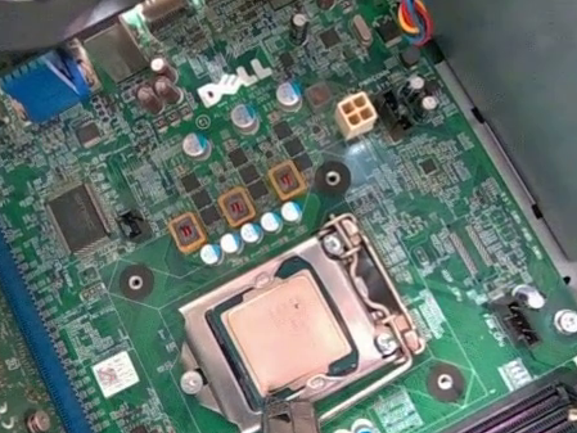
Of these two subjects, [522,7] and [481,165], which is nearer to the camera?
[522,7]

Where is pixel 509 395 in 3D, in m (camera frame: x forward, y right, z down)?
(0.166, 0.071, 0.057)

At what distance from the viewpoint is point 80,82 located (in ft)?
0.576

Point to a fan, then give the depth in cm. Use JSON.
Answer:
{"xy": [85, 4], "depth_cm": 12.5}

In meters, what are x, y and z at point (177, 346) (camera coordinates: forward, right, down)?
(0.168, -0.037, 0.044)

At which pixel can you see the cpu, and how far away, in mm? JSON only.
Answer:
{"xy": [288, 335], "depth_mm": 162}

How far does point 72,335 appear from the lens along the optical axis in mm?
168

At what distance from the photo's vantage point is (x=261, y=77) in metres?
0.180

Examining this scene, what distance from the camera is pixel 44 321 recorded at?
6.63 inches

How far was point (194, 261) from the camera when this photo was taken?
17.1 centimetres

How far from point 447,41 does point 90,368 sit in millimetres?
167

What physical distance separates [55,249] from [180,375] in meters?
0.061

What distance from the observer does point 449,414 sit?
0.166m

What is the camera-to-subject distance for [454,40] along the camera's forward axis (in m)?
0.178

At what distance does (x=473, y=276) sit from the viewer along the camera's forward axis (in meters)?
0.172

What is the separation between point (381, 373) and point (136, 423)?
0.082m

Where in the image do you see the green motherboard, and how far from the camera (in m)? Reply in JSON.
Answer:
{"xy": [103, 140], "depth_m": 0.177}

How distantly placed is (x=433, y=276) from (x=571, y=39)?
0.080m
